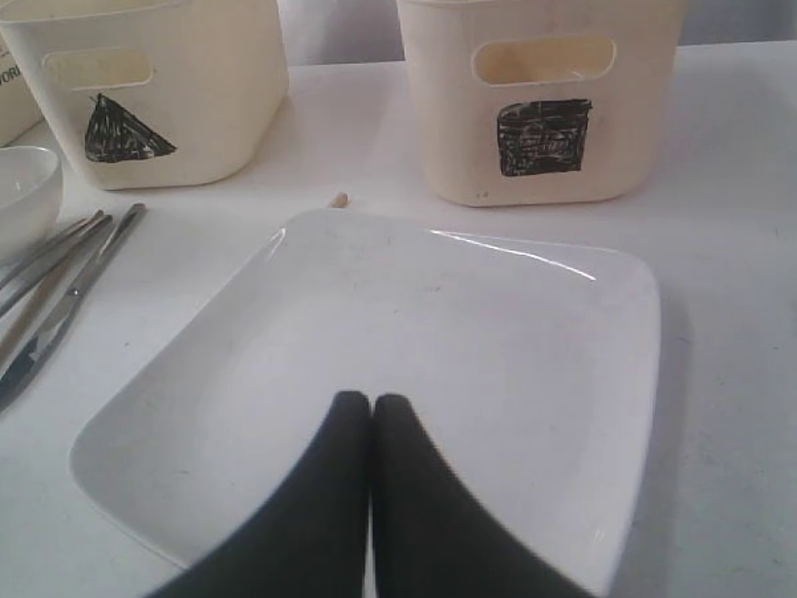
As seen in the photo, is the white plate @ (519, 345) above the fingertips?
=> Yes.
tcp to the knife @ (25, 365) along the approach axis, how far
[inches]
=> 9.5 in.
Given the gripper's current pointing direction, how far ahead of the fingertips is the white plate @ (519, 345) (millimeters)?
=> 198 mm.
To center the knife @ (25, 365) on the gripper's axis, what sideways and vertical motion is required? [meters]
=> Left: 0.199 m, then down: 0.120 m.
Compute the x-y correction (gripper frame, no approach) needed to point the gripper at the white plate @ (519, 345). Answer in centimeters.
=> Right: 7.9 cm, then down: 8.7 cm.
